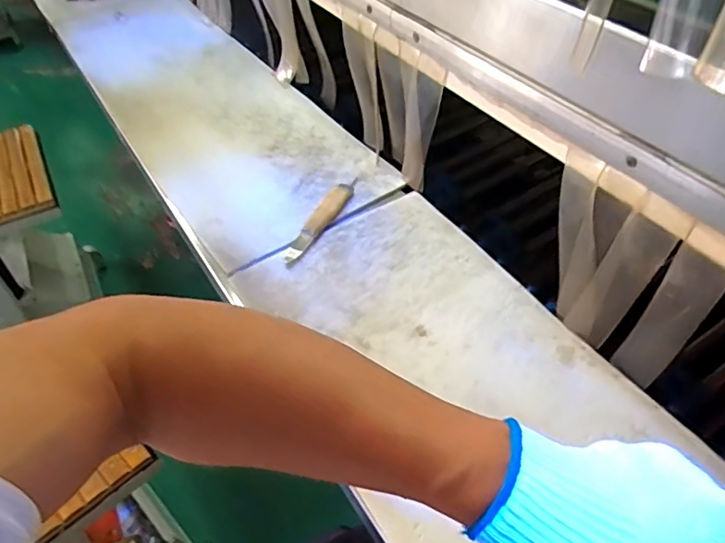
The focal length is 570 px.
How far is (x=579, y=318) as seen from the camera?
2.114 ft

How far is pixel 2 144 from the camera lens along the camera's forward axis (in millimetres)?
1426

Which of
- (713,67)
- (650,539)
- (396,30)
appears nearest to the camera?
(650,539)

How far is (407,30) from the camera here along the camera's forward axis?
2.266ft

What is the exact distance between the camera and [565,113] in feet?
1.738

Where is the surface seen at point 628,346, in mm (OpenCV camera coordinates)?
(280, 79, 606)

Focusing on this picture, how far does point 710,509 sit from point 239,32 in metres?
1.269

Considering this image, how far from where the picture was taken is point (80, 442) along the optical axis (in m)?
0.267

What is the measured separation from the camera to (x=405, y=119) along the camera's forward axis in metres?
0.795

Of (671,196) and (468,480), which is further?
(671,196)

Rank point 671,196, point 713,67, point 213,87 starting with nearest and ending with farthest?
point 713,67
point 671,196
point 213,87

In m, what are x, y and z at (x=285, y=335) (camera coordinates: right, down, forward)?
(-0.043, 0.036, 0.319)

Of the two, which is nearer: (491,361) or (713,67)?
(713,67)

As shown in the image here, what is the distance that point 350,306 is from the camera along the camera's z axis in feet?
2.293

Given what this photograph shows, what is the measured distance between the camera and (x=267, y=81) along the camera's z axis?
1.107 m

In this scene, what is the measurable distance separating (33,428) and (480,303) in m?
0.529

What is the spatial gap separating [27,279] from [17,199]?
1.041 ft

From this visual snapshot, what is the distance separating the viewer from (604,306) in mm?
607

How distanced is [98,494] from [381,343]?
0.489m

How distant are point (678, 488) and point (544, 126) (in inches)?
15.05

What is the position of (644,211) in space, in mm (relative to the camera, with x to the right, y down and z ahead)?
(245, -52, 500)

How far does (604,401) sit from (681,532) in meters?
0.357

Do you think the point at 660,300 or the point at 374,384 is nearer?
the point at 374,384
